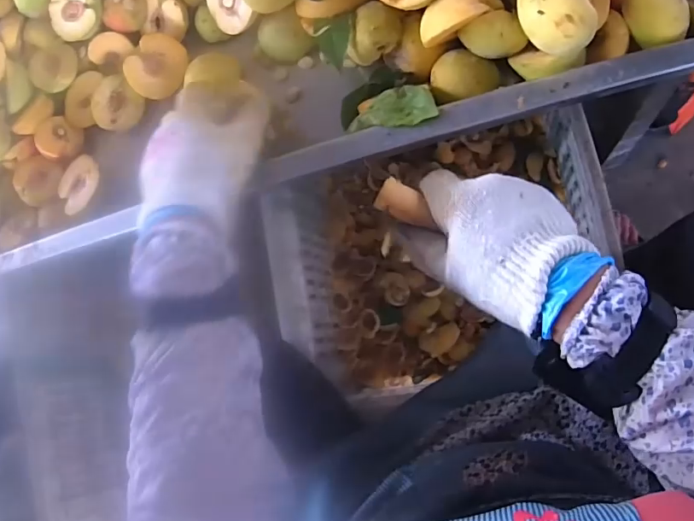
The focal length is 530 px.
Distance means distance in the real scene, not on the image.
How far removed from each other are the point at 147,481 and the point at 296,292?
0.992ft

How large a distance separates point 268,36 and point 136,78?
0.439 feet

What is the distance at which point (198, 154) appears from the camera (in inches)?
12.87

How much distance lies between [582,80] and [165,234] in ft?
0.958

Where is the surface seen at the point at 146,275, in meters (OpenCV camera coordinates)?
(-0.118, 0.010, 0.295)

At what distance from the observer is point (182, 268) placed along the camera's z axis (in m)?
0.295

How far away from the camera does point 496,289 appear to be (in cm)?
29.6

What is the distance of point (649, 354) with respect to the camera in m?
0.256

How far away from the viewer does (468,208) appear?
1.006 feet

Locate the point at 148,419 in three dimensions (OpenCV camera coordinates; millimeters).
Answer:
(-116, 96, 286)

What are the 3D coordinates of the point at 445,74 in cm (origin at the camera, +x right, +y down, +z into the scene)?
(7.7, -14.0, 38.1)

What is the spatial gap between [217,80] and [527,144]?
403mm

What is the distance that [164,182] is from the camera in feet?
1.071

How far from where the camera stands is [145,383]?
291mm

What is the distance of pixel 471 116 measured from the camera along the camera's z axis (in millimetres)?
344

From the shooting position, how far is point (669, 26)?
0.299 meters
